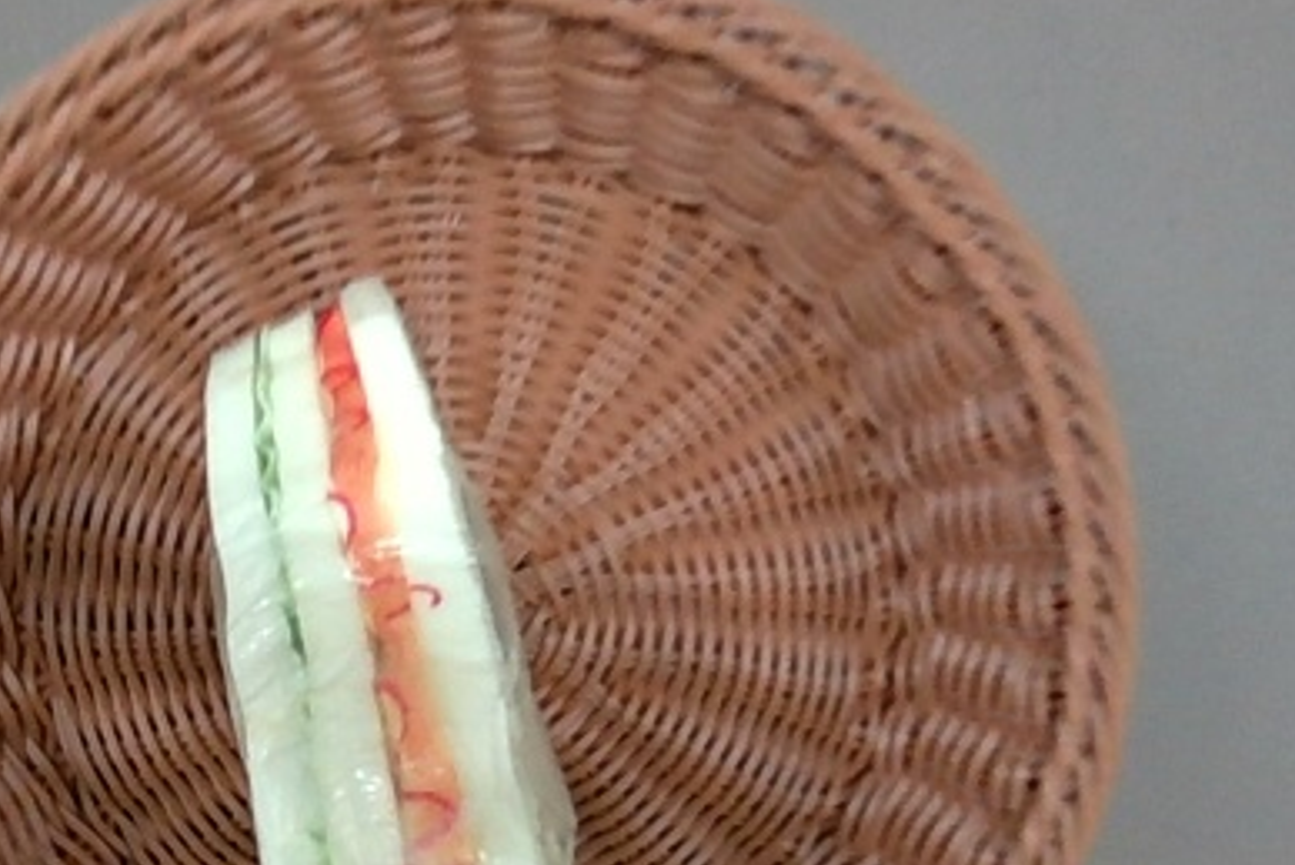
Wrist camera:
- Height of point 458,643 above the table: 10 cm
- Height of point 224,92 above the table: 4 cm
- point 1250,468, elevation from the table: 0 cm
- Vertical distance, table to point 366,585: 9 cm
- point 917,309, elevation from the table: 4 cm
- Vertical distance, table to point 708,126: 4 cm
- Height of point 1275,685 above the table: 0 cm
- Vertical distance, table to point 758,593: 2 cm
